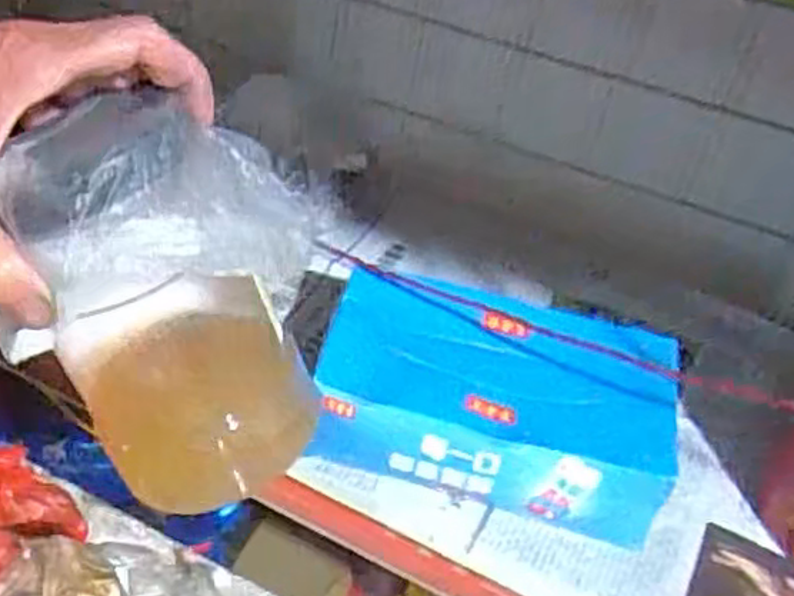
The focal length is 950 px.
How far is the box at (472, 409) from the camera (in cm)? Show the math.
Opposite edges: (313, 361), (678, 466)
Actual size: about 21.4 cm
Size in pixels = sqrt((678 - 313)^2 + (466 - 361)^2) = 380 px
Depth = focal length * actual size / size in pixels = 950 * 21.4 / 380 = 53.5 cm
